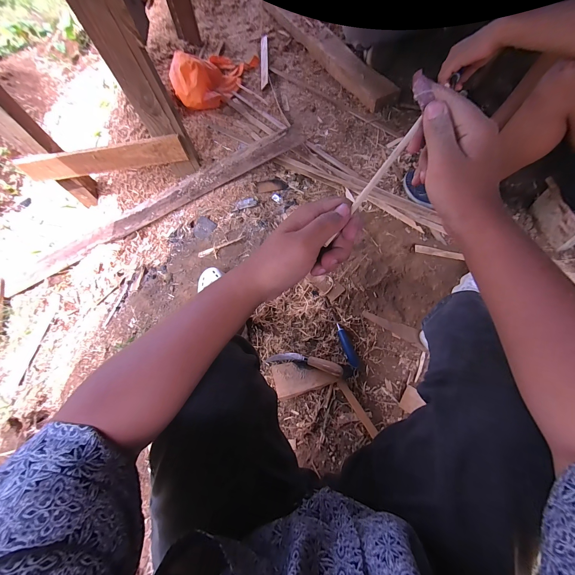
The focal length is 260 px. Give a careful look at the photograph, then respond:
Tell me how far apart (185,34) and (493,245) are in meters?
2.052

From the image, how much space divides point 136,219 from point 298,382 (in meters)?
1.012

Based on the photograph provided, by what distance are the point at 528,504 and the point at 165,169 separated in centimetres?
137.9

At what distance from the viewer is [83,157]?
102.4 centimetres

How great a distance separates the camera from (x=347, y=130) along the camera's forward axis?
43.54 inches

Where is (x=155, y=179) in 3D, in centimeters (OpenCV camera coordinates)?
(-58.7, -48.0, 114.3)

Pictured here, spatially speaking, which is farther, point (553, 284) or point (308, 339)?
point (308, 339)

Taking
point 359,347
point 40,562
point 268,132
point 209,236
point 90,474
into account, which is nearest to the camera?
point 40,562

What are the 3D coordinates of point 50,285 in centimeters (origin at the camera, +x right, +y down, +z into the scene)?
(-120.2, -1.2, 130.8)

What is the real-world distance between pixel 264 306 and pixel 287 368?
0.195 metres

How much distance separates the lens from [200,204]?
1039mm

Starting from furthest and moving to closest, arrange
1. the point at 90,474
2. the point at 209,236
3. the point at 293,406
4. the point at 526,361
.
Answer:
the point at 209,236 → the point at 293,406 → the point at 526,361 → the point at 90,474

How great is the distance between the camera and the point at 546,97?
1.540 ft

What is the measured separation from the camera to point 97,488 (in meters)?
0.205

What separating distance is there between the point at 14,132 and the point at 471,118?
146.9 centimetres

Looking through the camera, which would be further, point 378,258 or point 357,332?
point 378,258

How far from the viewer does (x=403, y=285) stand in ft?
2.596

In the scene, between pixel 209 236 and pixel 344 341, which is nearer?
pixel 344 341

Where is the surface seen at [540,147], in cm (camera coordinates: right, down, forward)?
(52.4, -29.1, 53.4)

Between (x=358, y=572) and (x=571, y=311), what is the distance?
28.6 cm

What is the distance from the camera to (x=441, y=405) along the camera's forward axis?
0.315m

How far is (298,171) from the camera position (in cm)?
101.0

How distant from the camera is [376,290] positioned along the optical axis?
795 millimetres
